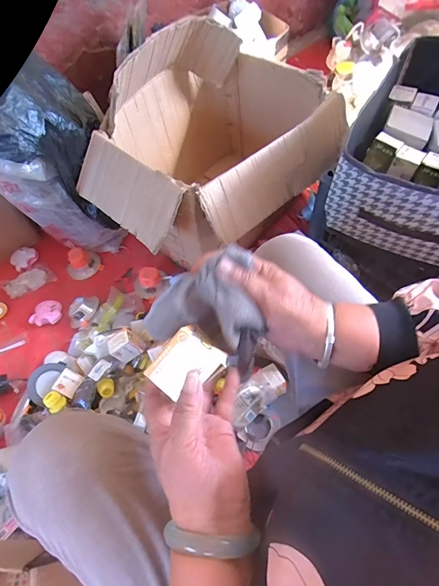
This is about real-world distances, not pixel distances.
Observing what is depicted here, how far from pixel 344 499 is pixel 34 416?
0.74 metres

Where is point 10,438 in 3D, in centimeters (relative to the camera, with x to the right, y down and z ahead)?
(-42.7, 29.7, 73.2)

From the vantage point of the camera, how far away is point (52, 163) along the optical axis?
75.8 cm

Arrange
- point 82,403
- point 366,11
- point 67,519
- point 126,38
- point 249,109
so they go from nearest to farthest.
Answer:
1. point 67,519
2. point 82,403
3. point 126,38
4. point 249,109
5. point 366,11

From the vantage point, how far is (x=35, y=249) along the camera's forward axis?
107.0 centimetres

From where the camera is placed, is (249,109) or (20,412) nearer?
(20,412)

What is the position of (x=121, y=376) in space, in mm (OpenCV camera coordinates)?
(-230, 197, 849)

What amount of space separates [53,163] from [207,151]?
57.5 cm

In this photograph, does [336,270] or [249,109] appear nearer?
[336,270]

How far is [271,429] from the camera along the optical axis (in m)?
0.81

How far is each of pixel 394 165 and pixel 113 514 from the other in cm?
78.9

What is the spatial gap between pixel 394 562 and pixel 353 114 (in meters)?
1.51

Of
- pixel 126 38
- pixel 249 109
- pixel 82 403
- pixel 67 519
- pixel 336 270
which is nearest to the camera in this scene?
pixel 67 519

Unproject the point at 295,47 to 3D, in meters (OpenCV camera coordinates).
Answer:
(0.367, -1.190, 1.744)

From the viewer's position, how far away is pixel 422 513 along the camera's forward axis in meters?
0.18

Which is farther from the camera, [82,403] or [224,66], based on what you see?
[224,66]

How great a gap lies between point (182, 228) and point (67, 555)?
2.063ft

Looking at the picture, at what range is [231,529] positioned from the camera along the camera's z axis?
0.27 m

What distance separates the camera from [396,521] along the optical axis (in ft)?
0.63

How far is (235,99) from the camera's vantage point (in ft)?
3.55

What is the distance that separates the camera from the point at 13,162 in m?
0.70

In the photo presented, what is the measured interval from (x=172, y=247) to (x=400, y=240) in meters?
0.54

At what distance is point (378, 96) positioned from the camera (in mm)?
750
